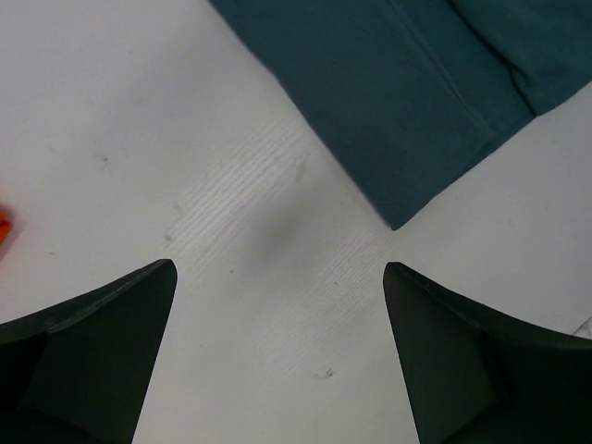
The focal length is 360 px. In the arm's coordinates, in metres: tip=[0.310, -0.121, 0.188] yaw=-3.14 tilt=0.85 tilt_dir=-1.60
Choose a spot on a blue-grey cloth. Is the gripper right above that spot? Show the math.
Blue-grey cloth: pixel (408, 94)
Going straight down, the gripper lands at: (280, 239)
Gap right in the picture ≈ 0.107 m
Gap up in the picture ≈ 0.124 m
Picture right, in the arm's axes = (cos(yaw), sin(yaw)) = (cos(-3.14), sin(-3.14)) = (-1.000, -0.002)
Picture up, in the arm's axes = (-sin(yaw), cos(yaw)) = (0.002, -1.000)
Move = gap right × picture right + gap up × picture up = 0.107 × (-1.000, -0.002) + 0.124 × (0.002, -1.000) = (-0.107, -0.124) m
Target = tip + move = (0.310, -0.121) + (-0.107, -0.124) = (0.203, -0.245) m
Length of the move = √((-0.107)² + (-0.124)²) = 0.164 m
Lined up (within 0.02 m)? 0.164 ≥ 0.02, so no
